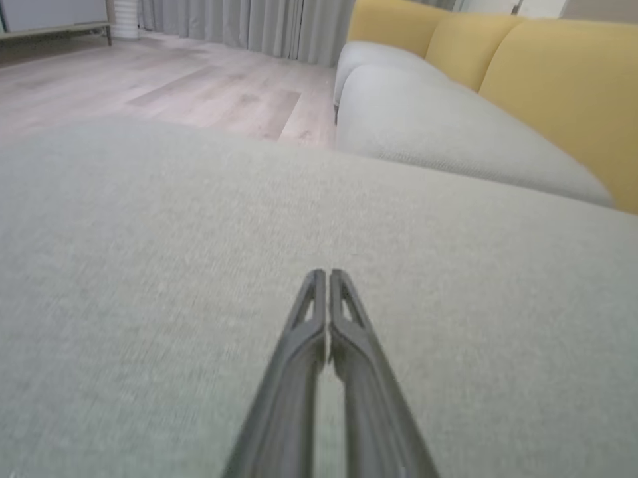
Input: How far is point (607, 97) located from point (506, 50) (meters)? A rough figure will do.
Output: 0.7 meters
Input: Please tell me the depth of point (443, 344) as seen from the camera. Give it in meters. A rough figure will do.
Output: 0.2 meters
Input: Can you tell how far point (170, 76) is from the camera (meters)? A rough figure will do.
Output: 2.0 meters
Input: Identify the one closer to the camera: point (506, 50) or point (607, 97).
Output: point (607, 97)
